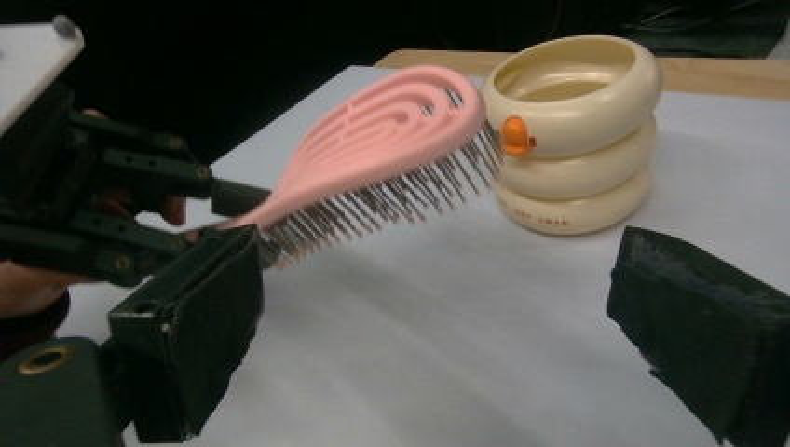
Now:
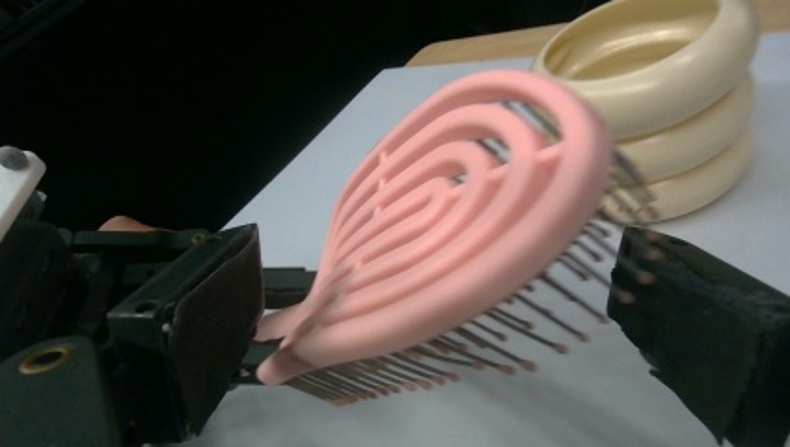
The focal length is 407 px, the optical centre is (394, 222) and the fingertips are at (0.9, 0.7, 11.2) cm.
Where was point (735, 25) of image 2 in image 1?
[644, 77]
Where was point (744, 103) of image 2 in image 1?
[647, 142]
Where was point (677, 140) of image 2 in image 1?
[593, 165]
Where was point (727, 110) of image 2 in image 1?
[633, 146]
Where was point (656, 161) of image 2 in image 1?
[576, 180]
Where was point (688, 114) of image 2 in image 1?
[603, 143]
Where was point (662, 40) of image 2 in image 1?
[592, 80]
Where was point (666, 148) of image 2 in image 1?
[584, 170]
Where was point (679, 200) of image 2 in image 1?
[590, 218]
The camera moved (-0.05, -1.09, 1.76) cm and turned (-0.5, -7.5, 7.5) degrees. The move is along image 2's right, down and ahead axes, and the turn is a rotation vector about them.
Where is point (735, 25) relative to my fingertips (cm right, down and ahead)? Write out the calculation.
In image 1: (644, 77)
Lens distortion: small
Corrected for the turn = (644, 77) rotated by (0.5, 7.5, -7.5) degrees = (701, 21)
Parallax in x = 701 − 735 = -34 px
Pixels from centre = 701 − 394 = 307 px
Depth = (focal length × move right − pixels from centre × move ahead) / parallax = (407 × (-0.05) − 307 × 1.76) / (-34) = (-20.35 − 540.32) / (-34) = -560.67 / (-34) = 16.5 cm
Right of the camera ≈ 14.0 cm
Down from the camera ≈ -8.1 cm
Offset = (right, down, depth) − fingertips = (14.0, -8.1, 16.5) − (0.9, 0.7, 11.2) = (13.1, -8.8, 5.3) cm
Between the fingers? no
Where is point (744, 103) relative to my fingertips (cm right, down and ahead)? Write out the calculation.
In image 1: (647, 142)
Lens distortion: small
Corrected for the turn = (647, 142) rotated by (0.5, 7.5, -7.5) degrees = (714, 91)
Parallax in x = 714 − 744 = -30 px
Pixels from centre = 714 − 394 = 320 px
Depth = (focal length × move right − pixels from centre × move ahead) / parallax = (407 × (-0.05) − 320 × 1.76) / (-30) = (-20.35 − 563.2) / (-30) = -583.55 / (-30) = 19.5 cm
Right of the camera ≈ 17.0 cm
Down from the camera ≈ -5.8 cm
Offset = (right, down, depth) − fingertips = (17.0, -5.8, 19.5) − (0.9, 0.7, 11.2) = (16.1, -6.5, 8.3) cm
Between the fingers? no
